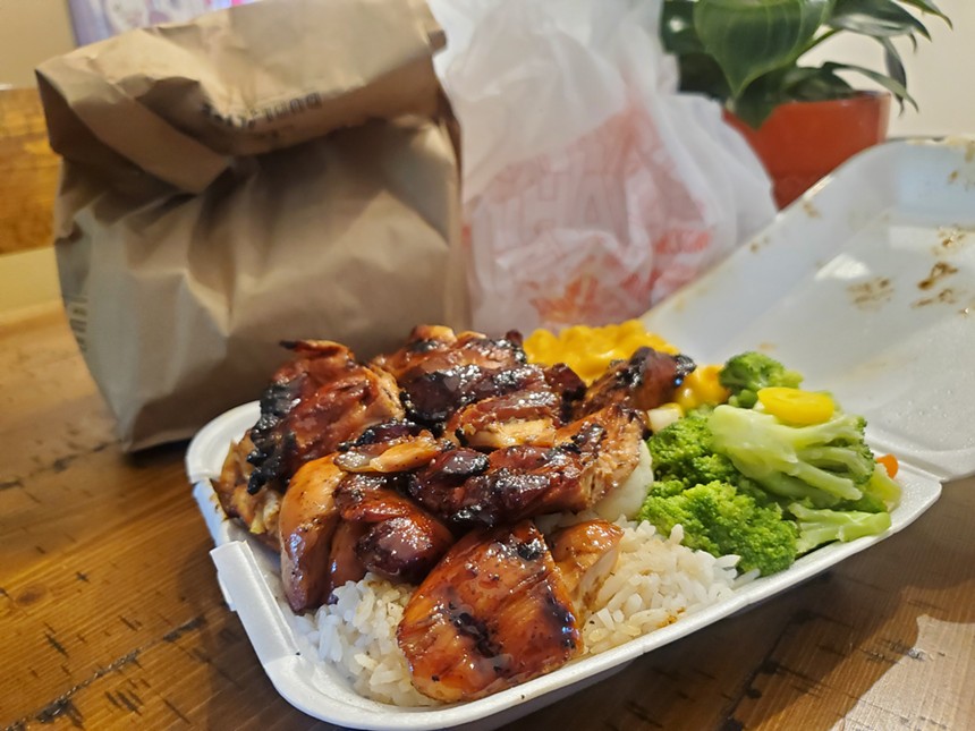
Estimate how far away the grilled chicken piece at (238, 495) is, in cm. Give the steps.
Opposite edges: (227, 452), (278, 551)
Physical size ≈ 4.6 cm
Size in pixels = √((278 − 227)² + (551 − 452)²) = 111 px
Focal length ≈ 730 px
Distance = focal length × physical size / size in pixels = 730 × 4.6 / 111 = 30.3 cm
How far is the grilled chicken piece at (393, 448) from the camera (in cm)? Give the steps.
Opposite edges: (334, 462), (450, 441)
Physical size ≈ 4.4 cm
Size in pixels = √((450 − 334)² + (462 − 441)²) = 118 px
Distance = focal length × physical size / size in pixels = 730 × 4.4 / 118 = 27.2 cm
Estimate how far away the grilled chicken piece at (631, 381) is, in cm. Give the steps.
Opposite edges: (580, 410), (695, 363)
Physical size ≈ 5.6 cm
Size in pixels = √((695 − 580)² + (410 − 363)²) = 124 px
Distance = focal length × physical size / size in pixels = 730 × 5.6 / 124 = 33.0 cm
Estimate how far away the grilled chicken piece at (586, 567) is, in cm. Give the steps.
Opposite edges: (580, 522), (580, 615)
Physical size ≈ 3.0 cm
Size in pixels = 615 − 522 = 93 px
Distance = focal length × physical size / size in pixels = 730 × 3.0 / 93 = 23.5 cm
